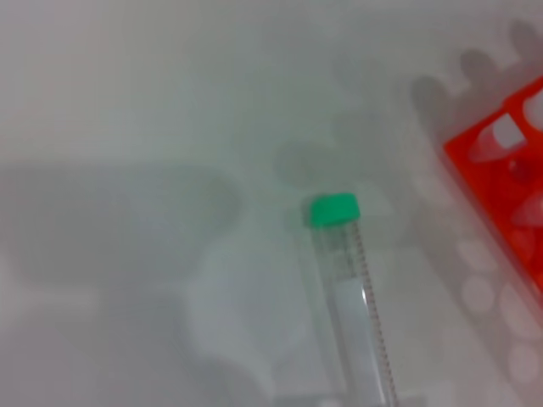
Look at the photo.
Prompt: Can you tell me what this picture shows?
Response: A clear tube with a green cap lies on a pale surface, with part of a red rack holding tubes at the right edge and soft shadows across the surface.

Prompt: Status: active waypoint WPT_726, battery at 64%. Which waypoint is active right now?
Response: The active waypoint is WPT_726.

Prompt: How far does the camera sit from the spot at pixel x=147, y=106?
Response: 23.7 cm

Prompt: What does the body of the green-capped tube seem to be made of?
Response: Clear plastic, it seems

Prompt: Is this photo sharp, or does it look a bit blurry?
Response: It looks somewhat blurry, with soft edges throughout.

